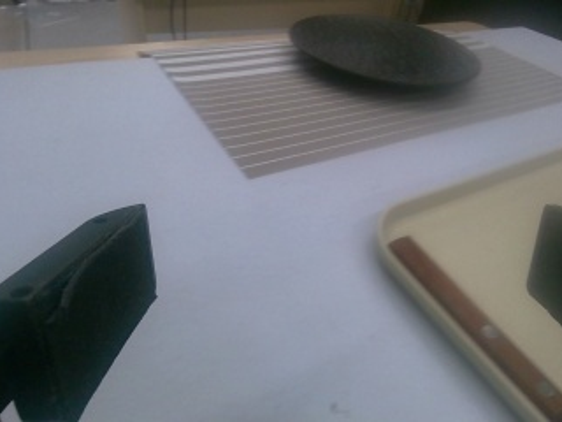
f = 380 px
the brown wooden handle at [476, 326] depth from viewpoint:
163 millimeters
the surface at [78, 380] camera range:
63 millimeters
the surface at [371, 160] depth estimate:
275 millimeters
closer one (the surface at [285, 377], the surface at [315, 64]):
the surface at [285, 377]
camera depth of the surface at [72, 118]:
278 millimeters
depth at the surface at [60, 37]:
2147 millimeters
the surface at [72, 118] → the brown wooden handle at [476, 326] length:
287 millimeters
depth to the surface at [406, 401]:
149 millimeters
